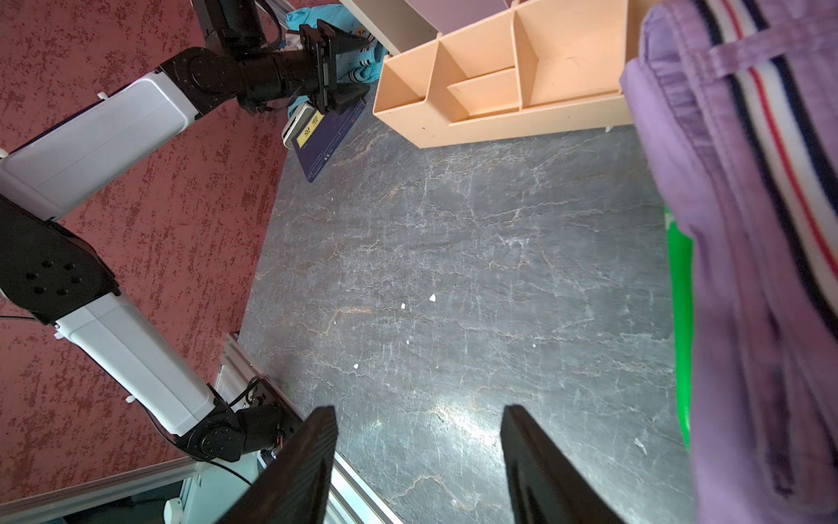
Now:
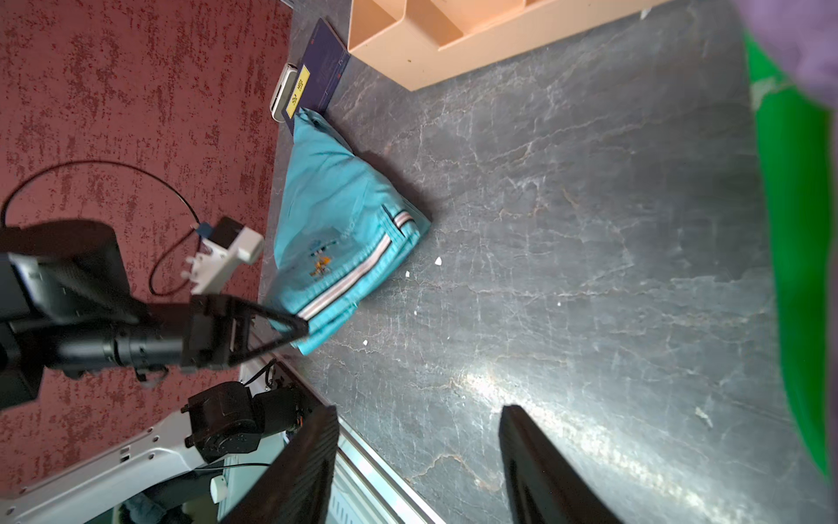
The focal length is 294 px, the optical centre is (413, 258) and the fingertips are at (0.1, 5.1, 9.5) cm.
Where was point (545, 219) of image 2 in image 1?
[526, 273]
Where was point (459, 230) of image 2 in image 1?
[453, 273]
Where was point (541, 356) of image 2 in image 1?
[517, 389]
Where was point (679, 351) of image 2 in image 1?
[625, 391]
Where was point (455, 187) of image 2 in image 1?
[452, 236]
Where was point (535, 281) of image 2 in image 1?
[515, 324]
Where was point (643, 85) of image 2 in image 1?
[606, 182]
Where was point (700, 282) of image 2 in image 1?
[641, 338]
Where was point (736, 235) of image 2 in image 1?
[667, 304]
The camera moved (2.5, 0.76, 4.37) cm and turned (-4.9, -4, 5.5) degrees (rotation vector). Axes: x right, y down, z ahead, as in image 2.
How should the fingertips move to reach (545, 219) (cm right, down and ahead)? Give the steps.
Same point in image 1: (526, 273)
Lens distortion: small, but non-square pixels can throw off triangulation
Depth by eye ≈ 24.6 cm
Right of the camera ≈ 11.0 cm
Down from the camera ≈ -3.1 cm
Offset = (right, down, depth) - fingertips = (11.0, -3.1, 24.6) - (0.1, 5.1, 9.5) = (10.9, -8.2, 15.1) cm
Would closing now pinch that exact spot? no
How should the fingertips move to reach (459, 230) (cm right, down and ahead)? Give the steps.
Same point in image 1: (453, 273)
Lens distortion: small
Without the rotation = (453, 273) rotated by (4.9, 4, -5.5) degrees = (474, 243)
Shift in x = 474 - 459 = 15 px
Pixels from centre = 474 - 413 = 61 px
Depth = (focal length · move right - pixels from centre · move ahead) / shift = (294 · 2.5 - 61 · 4.37) / 15 = (735 - 266.57) / 15 = 468.43 / 15 = 31.2 cm
Right of the camera ≈ 4.9 cm
Down from the camera ≈ -2.7 cm
Offset = (right, down, depth) - fingertips = (4.9, -2.7, 31.2) - (0.1, 5.1, 9.5) = (4.8, -7.8, 21.7) cm
Would closing now pinch that exact spot? no
